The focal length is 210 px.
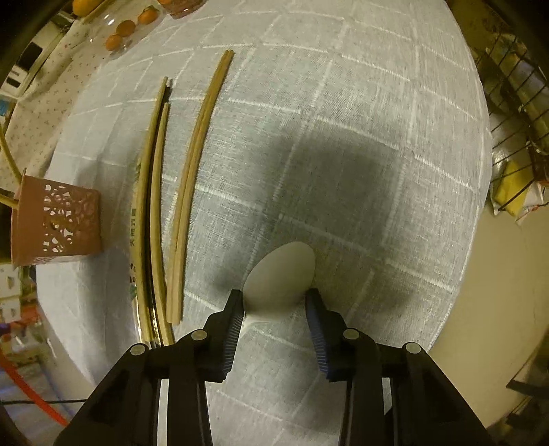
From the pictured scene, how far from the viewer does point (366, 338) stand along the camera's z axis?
0.073 meters

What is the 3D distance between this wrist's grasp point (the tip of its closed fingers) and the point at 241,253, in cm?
3.7

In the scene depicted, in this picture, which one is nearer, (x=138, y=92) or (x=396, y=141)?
(x=396, y=141)

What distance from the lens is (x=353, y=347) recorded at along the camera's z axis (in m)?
0.070

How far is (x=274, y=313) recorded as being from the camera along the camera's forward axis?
0.121 m

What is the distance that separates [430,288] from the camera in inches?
4.19

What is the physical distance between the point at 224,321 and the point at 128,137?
0.193 metres

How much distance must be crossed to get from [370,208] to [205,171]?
10.9cm

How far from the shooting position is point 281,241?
0.409 ft

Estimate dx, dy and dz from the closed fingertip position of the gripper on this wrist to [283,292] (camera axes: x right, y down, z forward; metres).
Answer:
(0.003, -0.007, -0.011)

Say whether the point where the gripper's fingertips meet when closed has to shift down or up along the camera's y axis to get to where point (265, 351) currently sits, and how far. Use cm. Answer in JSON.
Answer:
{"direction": "down", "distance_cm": 3.7}

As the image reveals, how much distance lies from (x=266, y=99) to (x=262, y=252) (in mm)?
108

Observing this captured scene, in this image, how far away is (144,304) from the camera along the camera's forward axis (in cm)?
13.5

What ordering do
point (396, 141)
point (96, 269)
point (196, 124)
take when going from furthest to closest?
point (96, 269)
point (196, 124)
point (396, 141)

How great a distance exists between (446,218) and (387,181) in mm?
49

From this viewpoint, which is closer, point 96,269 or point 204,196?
point 204,196

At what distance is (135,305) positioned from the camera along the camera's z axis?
14.2 cm

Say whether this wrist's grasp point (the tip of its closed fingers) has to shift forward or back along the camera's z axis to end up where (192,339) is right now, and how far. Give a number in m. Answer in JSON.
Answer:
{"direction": "back", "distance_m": 0.056}

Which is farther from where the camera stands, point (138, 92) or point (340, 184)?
point (138, 92)

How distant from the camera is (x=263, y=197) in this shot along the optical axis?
12.7 cm

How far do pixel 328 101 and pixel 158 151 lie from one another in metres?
0.132

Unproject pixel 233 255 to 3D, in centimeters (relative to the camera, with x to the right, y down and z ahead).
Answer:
(-2.6, 0.9, 13.1)

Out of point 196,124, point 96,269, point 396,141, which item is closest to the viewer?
point 396,141

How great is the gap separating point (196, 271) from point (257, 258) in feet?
0.147

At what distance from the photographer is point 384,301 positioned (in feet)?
0.370

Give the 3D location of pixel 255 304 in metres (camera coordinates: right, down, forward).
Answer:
(-0.012, 0.037, 0.119)

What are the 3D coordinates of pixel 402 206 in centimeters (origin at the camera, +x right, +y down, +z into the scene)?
(7.7, -2.1, 11.1)
